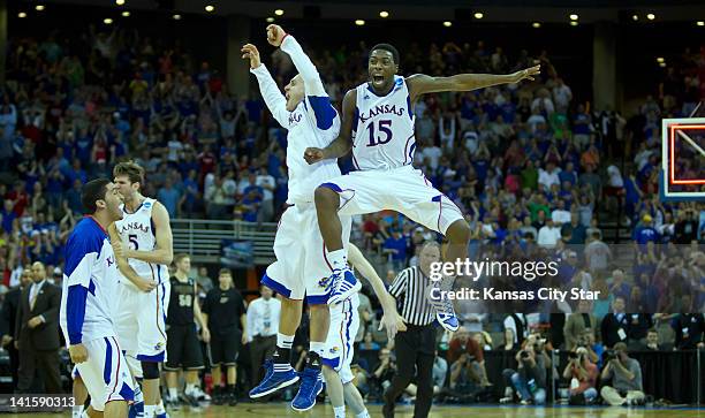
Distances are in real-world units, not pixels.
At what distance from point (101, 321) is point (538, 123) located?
20270 mm

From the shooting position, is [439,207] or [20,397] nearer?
[439,207]

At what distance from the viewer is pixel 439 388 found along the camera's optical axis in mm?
19641

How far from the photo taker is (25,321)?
1852 centimetres

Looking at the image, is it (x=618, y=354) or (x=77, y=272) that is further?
(x=618, y=354)

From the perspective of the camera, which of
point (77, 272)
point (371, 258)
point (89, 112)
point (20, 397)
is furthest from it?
point (89, 112)

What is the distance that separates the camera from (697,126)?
690 inches

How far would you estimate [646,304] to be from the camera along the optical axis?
19562 mm

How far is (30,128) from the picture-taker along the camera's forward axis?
2694 centimetres

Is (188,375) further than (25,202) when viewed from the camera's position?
No

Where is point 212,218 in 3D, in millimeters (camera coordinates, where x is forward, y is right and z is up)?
(25078, -2898, -191)

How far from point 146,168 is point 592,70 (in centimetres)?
1419

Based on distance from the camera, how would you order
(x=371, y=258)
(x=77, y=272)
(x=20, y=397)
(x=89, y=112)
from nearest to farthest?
(x=77, y=272) < (x=20, y=397) < (x=371, y=258) < (x=89, y=112)

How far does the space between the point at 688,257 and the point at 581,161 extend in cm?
794

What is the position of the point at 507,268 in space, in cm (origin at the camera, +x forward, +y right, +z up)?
(1980, 253, -98)

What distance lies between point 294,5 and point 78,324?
77.9 ft

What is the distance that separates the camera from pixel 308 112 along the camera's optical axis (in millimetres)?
10406

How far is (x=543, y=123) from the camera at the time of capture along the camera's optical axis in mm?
28781

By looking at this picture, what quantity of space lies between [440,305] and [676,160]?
8.22 meters

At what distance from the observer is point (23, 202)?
79.0 ft

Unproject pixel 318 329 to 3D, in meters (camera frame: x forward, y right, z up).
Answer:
(10.20, -0.29, -1.02)

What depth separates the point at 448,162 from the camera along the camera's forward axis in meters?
27.2

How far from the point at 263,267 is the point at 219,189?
2.22 metres
